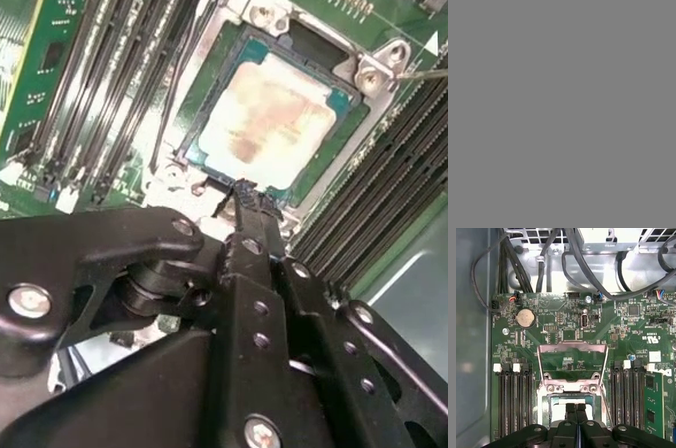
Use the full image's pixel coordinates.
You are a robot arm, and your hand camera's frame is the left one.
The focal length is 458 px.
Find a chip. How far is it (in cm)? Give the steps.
Location: (269, 117)
Endpoints: (234, 177), (301, 71)
Size in the image = √((301 - 234)² + (177 - 71)²) = 125 px
Physical size ≈ 4.8 cm
Distance from the camera = focal length · physical size / size in the image = 458 · 4.8 / 125 = 17.6 cm
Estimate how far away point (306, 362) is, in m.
0.098
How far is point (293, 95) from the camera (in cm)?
16.8
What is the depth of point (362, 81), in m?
0.168
